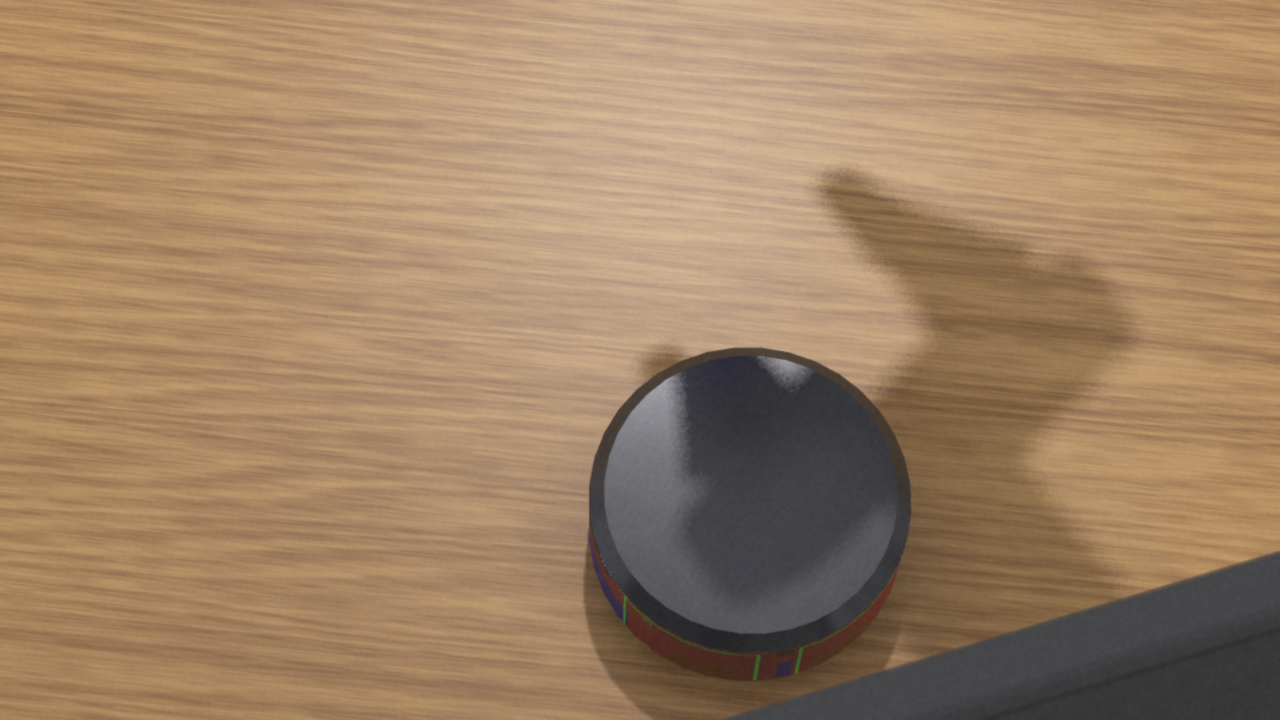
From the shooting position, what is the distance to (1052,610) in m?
0.872

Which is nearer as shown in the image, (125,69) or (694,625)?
(694,625)

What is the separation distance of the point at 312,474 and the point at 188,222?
0.275 feet

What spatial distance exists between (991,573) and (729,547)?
0.081 meters

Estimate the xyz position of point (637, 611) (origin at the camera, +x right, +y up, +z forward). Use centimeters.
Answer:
(-0.1, -6.5, 84.1)

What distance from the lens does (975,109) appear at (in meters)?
0.926

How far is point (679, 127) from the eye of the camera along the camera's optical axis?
3.027ft

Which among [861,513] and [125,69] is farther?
[125,69]

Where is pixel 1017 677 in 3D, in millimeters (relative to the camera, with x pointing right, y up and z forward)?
(48, -41, 414)

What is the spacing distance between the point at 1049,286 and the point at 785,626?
139mm

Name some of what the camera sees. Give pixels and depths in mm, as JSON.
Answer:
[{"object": "can", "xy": [748, 513], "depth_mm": 844}]

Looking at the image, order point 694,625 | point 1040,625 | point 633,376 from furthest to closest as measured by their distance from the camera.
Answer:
point 633,376
point 694,625
point 1040,625

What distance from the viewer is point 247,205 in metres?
0.912

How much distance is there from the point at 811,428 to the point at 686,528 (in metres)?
0.043

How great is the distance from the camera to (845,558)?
84.0 centimetres

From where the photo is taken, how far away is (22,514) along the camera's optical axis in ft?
2.881

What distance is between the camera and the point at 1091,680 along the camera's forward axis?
42.1cm

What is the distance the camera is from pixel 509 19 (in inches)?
36.79
